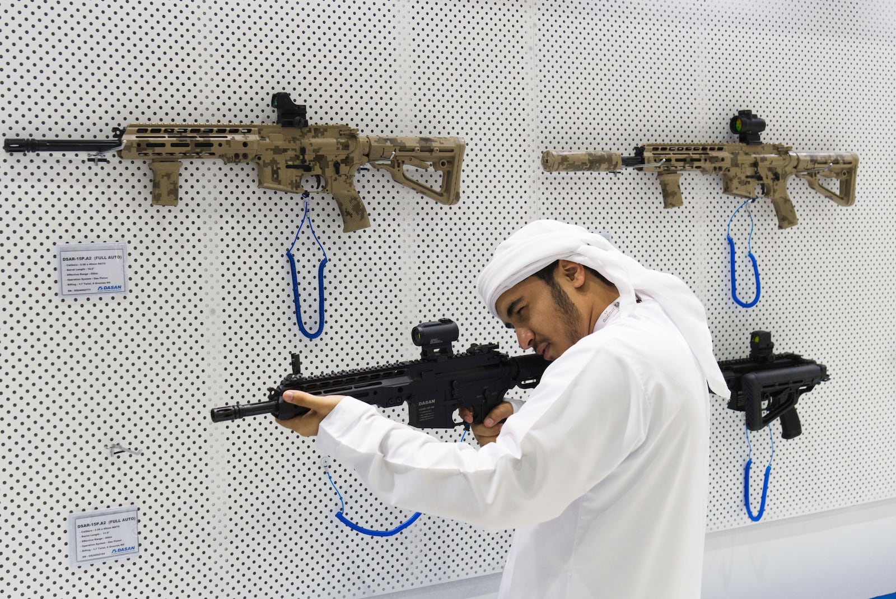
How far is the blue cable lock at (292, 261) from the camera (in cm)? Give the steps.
Edges: (303, 194), (323, 331)
True size ≈ 37.0 cm
Size in pixels = √((323 - 303)² + (331 - 194)²) = 138 px
Focal length ≈ 710 px
Depth = focal length · true size / size in pixels = 710 · 37.0 / 138 = 190.4 cm
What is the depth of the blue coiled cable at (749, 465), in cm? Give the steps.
Edges: (767, 426), (764, 511)
True size ≈ 30.6 cm
Size in pixels = √((767 - 764)² + (511 - 426)²) = 85 px
Depth = focal length · true size / size in pixels = 710 · 30.6 / 85 = 255.6 cm
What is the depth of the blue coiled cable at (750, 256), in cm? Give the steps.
Edges: (743, 201), (749, 308)
True size ≈ 37.2 cm
Size in pixels = √((749 - 743)² + (308 - 201)²) = 107 px
Depth = focal length · true size / size in pixels = 710 · 37.2 / 107 = 246.8 cm
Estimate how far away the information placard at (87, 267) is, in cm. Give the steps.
Edges: (57, 268), (127, 268)
True size ≈ 16.7 cm
Size in pixels = 127 - 57 = 70 px
Depth = focal length · true size / size in pixels = 710 · 16.7 / 70 = 169.4 cm
